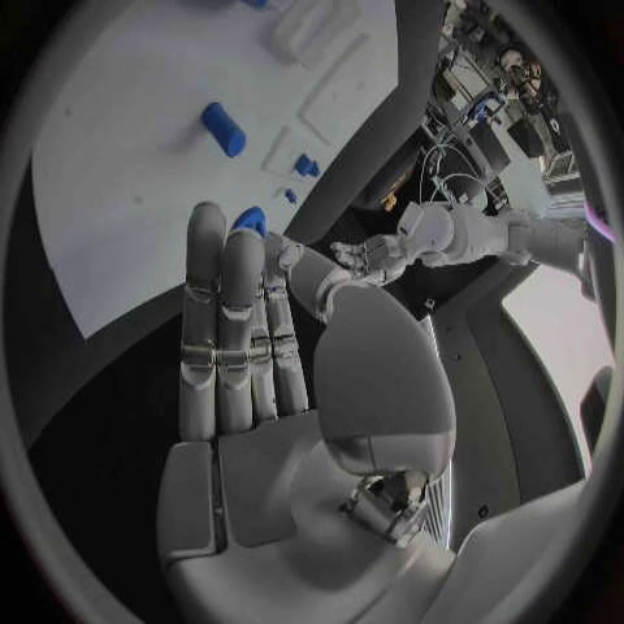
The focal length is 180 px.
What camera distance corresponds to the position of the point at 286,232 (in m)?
0.432

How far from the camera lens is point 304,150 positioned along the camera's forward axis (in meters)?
0.209

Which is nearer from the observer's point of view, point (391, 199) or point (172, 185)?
point (172, 185)

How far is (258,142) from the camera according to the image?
0.148m

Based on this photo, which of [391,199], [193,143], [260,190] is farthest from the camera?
[391,199]

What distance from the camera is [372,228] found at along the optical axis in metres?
2.898

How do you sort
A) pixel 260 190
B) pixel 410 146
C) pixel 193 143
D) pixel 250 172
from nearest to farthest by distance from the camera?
1. pixel 193 143
2. pixel 250 172
3. pixel 260 190
4. pixel 410 146

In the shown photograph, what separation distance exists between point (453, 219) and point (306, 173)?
0.957 feet

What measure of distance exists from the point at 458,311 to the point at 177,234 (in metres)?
3.000

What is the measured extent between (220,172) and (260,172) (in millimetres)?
60

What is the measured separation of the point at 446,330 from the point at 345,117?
2808 mm

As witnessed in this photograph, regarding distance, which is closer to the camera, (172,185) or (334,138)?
(172,185)

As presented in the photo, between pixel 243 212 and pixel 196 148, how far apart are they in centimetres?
12.2

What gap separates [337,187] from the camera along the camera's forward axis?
43.4 cm

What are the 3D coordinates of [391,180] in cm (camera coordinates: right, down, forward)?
(67.4, -82.9, 114.2)

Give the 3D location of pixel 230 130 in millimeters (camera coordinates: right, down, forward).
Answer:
(-47, -90, 81)

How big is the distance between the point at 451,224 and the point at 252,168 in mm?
353

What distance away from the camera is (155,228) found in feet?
0.403

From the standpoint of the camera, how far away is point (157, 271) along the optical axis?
0.529 ft

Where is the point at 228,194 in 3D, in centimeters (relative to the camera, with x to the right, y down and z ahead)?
(-9.2, -10.9, 17.6)

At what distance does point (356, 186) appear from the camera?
551mm

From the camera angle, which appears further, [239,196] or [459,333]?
[459,333]

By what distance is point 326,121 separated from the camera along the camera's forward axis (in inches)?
7.23
